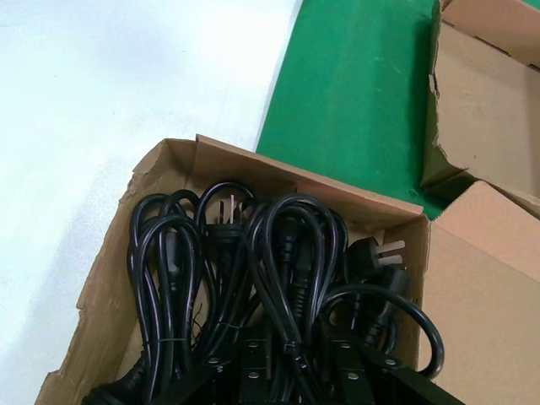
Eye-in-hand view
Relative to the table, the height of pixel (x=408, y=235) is 38 mm.
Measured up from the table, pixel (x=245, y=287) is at 28 mm.
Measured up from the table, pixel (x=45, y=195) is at 0 mm.
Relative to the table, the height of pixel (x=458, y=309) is 41 mm.
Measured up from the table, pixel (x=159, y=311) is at 37 mm.
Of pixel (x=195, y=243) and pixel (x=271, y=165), pixel (x=271, y=165) is higher.
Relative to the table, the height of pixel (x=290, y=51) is 0 mm.
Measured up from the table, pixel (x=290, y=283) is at 48 mm.
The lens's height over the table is 258 mm.
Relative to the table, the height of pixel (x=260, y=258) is 57 mm.
